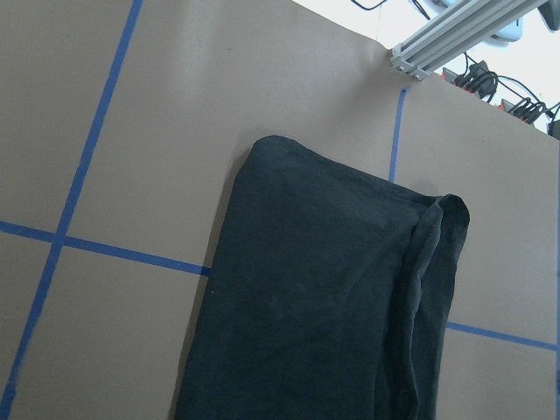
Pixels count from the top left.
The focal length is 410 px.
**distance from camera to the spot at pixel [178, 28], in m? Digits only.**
0.501

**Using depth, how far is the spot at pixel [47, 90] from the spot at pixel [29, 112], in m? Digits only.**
0.031

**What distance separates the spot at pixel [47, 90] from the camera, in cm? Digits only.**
42.6

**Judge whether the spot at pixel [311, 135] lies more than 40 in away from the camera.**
No

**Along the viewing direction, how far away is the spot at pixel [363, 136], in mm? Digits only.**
598

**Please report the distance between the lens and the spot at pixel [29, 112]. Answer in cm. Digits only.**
41.5

